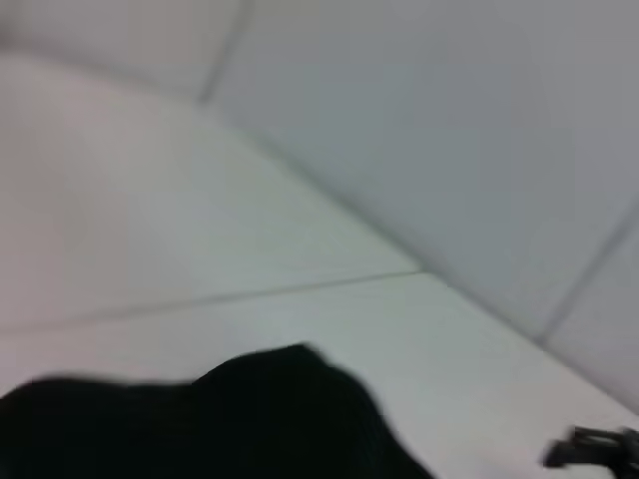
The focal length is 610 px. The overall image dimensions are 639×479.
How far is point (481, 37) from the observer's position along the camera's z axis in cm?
87.6

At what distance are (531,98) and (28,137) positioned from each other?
25.21 inches

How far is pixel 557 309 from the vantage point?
839mm

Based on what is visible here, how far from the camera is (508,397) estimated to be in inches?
25.48

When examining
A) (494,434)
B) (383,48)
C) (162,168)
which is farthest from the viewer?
(383,48)

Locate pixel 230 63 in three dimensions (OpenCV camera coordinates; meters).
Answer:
(-0.149, -0.326, 1.106)

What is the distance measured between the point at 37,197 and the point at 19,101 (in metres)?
0.238

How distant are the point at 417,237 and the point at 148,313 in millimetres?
550

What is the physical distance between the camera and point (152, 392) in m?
0.380

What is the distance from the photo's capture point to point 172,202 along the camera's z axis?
2.276 feet

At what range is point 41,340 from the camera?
15.60 inches

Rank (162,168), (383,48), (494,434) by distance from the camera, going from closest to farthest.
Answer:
1. (494,434)
2. (162,168)
3. (383,48)

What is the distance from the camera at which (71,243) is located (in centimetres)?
51.5

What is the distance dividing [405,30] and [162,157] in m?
0.421

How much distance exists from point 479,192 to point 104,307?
59.9 centimetres

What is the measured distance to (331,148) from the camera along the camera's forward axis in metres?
1.010

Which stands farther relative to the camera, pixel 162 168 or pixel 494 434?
pixel 162 168

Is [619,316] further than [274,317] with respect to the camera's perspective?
Yes

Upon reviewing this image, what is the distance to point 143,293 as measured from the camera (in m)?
0.500

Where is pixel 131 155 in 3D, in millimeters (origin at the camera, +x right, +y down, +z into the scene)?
(-224, -109, 756)

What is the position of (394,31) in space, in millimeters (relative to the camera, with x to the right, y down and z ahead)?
(127, -326, 942)

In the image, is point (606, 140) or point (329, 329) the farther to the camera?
point (606, 140)

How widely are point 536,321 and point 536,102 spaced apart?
0.998 ft
